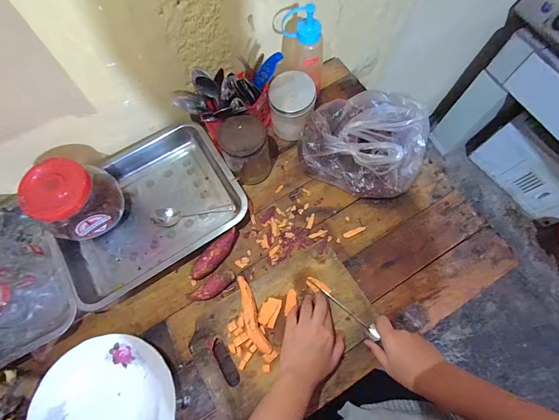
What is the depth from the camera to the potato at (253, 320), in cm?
49.5
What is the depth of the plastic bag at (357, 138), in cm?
56.8
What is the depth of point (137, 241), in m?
0.548
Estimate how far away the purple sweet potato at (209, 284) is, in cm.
52.5
